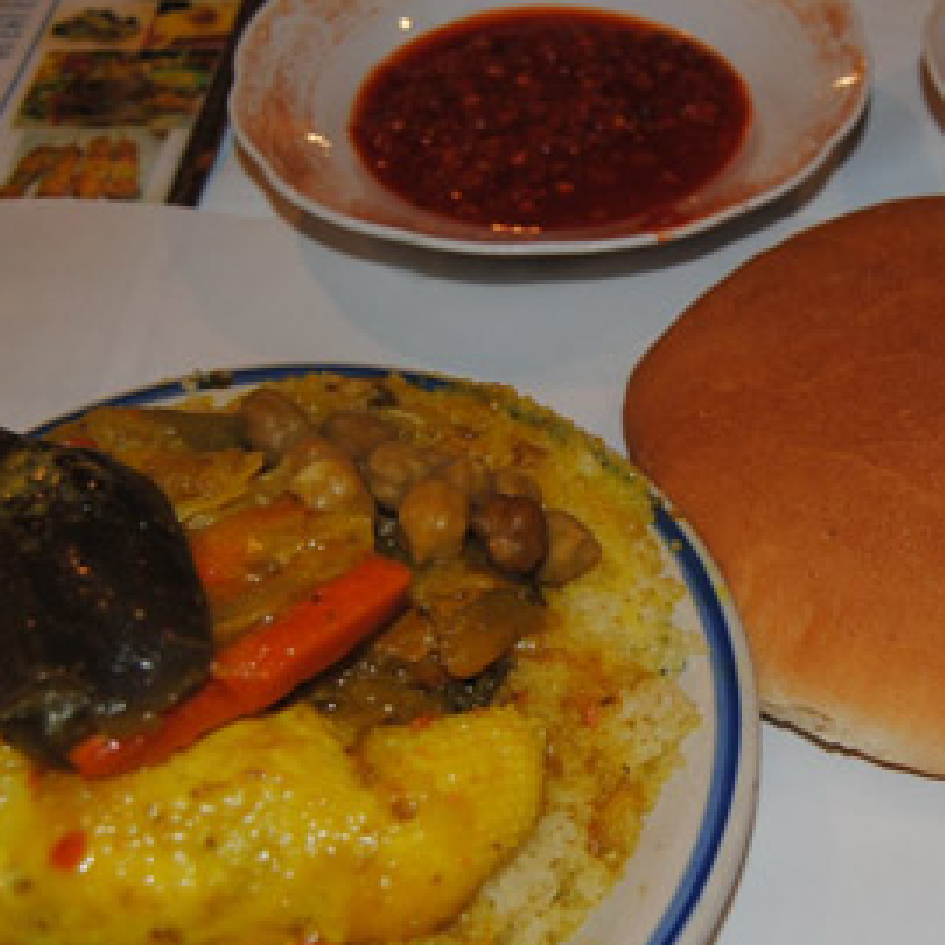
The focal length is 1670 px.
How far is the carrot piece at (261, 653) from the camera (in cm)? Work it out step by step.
Edges: (93, 779), (408, 568)
Actual size ≈ 6.7 cm
Size in the image = sqrt((408 - 93)^2 + (779 - 568)^2) = 379 px
Depth = focal length * actual size / size in the image = 1670 * 6.7 / 379 = 29.5 cm
